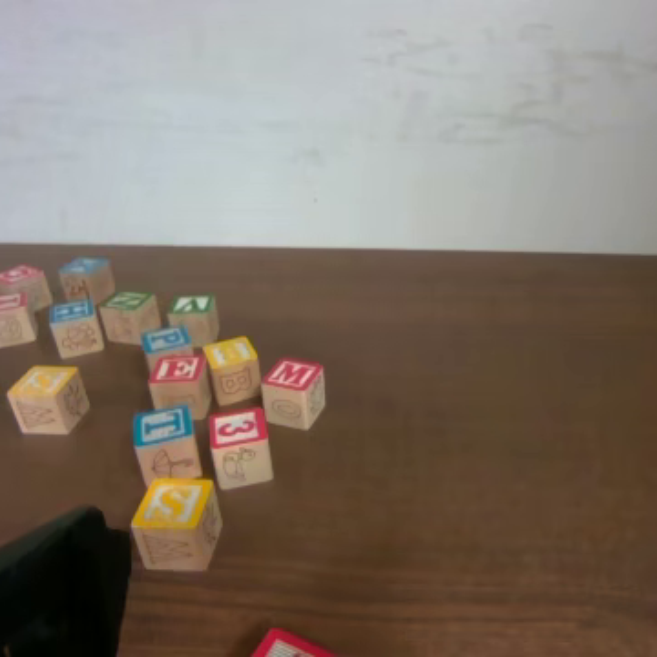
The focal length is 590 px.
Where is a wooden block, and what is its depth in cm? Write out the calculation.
Pixel: (177, 522)
Edge pixels: (177, 479), (177, 570)
Span in the image = 570 - 479 = 91 px
Actual span ≈ 4.3 cm
Depth = focal length · actual span / span in the image = 590 · 4.3 / 91 = 27.9 cm
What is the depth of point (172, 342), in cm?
40.7
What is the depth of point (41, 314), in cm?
49.7
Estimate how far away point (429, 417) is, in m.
0.390
